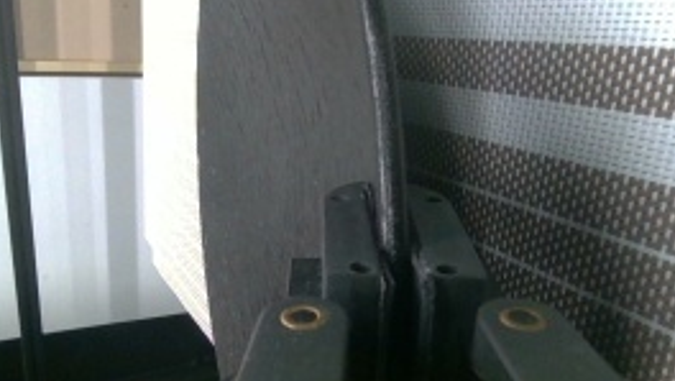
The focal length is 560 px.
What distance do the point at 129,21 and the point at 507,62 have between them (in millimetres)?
1395

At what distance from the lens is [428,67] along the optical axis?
0.146 metres

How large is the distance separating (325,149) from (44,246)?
4.518 ft

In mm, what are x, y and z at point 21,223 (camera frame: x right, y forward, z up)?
(-598, 1031, -63)

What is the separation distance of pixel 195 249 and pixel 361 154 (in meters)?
0.230

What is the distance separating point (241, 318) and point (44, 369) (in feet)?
3.583

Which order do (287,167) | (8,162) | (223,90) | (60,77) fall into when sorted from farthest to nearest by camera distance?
1. (60,77)
2. (8,162)
3. (223,90)
4. (287,167)

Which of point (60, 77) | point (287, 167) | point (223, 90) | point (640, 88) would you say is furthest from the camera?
point (60, 77)

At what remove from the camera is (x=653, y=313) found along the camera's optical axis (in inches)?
3.95

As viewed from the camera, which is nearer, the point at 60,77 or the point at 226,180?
the point at 226,180

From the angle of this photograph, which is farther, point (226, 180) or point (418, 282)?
point (226, 180)

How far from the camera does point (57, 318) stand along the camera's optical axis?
1.383 m

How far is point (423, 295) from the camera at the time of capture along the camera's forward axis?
7.8 centimetres

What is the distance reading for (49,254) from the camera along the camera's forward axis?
1.337 m

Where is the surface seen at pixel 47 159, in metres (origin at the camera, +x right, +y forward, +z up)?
(-0.687, 1.294, 0.072)

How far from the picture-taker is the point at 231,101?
221mm

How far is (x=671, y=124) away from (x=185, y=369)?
1.281 m

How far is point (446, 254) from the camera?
0.272 feet

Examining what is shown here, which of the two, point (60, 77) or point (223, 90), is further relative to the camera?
point (60, 77)

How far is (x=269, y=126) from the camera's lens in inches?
7.61

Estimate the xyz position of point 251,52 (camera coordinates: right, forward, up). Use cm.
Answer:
(-3.0, 19.6, 4.9)

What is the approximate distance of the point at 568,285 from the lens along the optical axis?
115 mm

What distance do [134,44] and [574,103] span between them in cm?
141.0
